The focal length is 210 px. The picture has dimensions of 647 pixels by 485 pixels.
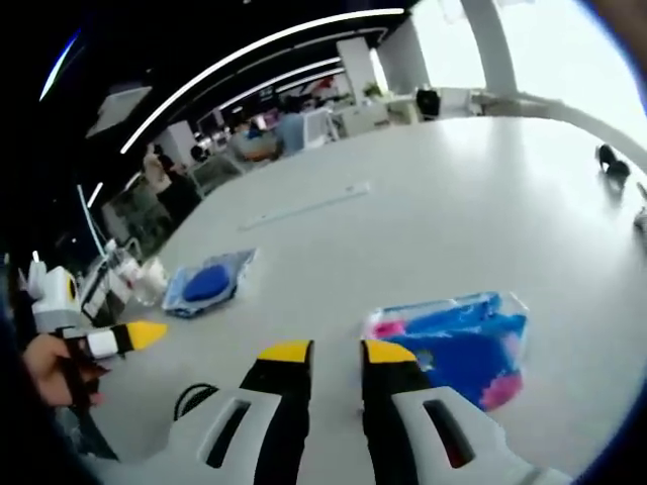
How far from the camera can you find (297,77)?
13.185ft

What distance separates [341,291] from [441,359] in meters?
0.137

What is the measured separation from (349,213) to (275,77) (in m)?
5.566

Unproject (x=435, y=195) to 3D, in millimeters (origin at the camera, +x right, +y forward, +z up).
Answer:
(174, 332, 87)

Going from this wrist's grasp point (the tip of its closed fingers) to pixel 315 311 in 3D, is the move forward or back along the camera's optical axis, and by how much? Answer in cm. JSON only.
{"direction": "forward", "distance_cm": 10.3}

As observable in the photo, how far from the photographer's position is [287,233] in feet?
1.241

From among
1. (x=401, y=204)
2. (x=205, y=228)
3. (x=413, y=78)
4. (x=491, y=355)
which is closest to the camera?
(x=491, y=355)

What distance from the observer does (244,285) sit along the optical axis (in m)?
0.304

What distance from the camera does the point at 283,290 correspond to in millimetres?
272

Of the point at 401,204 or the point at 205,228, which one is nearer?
the point at 401,204

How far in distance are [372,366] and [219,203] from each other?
2.655 feet

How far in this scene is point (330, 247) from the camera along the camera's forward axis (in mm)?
313

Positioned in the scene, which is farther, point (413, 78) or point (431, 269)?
point (413, 78)

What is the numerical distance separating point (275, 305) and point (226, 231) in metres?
0.319

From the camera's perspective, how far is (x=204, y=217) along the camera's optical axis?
668 mm

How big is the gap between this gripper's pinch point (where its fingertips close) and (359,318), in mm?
83

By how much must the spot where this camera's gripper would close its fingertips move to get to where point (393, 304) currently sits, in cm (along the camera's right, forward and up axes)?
(5.0, 8.0, -0.4)

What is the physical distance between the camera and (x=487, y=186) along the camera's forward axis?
12.05 inches

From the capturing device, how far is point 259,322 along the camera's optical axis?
240mm

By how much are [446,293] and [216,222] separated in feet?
1.973

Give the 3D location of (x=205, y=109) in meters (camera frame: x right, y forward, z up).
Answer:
(-3.150, 3.797, 3.377)

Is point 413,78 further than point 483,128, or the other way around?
point 413,78

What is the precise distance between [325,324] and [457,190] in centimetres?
31.1

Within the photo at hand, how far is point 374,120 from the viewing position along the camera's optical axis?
270.3cm

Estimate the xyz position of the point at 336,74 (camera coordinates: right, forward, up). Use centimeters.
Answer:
(6.9, 405.5, 426.1)

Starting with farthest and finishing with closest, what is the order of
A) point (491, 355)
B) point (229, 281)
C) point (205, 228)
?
1. point (205, 228)
2. point (229, 281)
3. point (491, 355)

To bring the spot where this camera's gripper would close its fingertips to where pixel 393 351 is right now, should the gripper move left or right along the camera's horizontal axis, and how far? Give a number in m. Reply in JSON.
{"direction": "right", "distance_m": 0.017}
